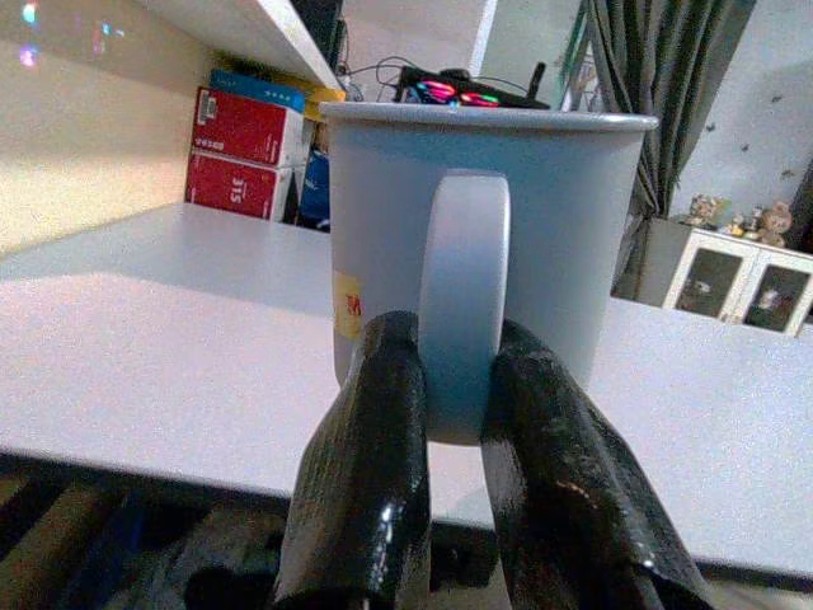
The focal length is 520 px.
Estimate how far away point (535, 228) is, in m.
0.103
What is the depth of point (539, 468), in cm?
6.1
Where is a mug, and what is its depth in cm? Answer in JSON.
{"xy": [475, 216], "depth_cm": 8.6}
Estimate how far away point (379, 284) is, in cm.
11.9
